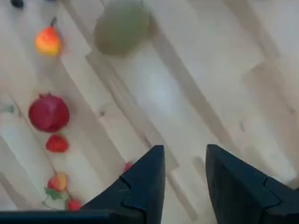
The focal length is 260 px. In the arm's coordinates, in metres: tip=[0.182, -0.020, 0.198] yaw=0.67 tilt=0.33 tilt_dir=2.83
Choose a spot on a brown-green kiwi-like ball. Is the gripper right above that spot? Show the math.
Brown-green kiwi-like ball: pixel (122, 26)
Spot straight below the gripper: (206, 116)
Error right in the image: about -0.088 m
Error up in the image: about 0.098 m
Image right, in the arm's axes = (cos(yaw), sin(yaw)) = (cos(0.67), sin(0.67)) = (0.784, 0.621)
Image up, in the arm's axes = (-sin(yaw), cos(yaw)) = (-0.621, 0.784)
Move = error right * image right + error up * image up = -0.088 * (0.784, 0.621) + 0.098 * (-0.621, 0.784) = (-0.130, 0.022) m
New position = tip + move = (0.182, -0.020) + (-0.130, 0.022) = (0.052, 0.002) m
Length of the move = sqrt((-0.130)^2 + 0.022^2) = 0.132 m
Lined up (within 0.02 m)? 0.132 >= 0.02, so no
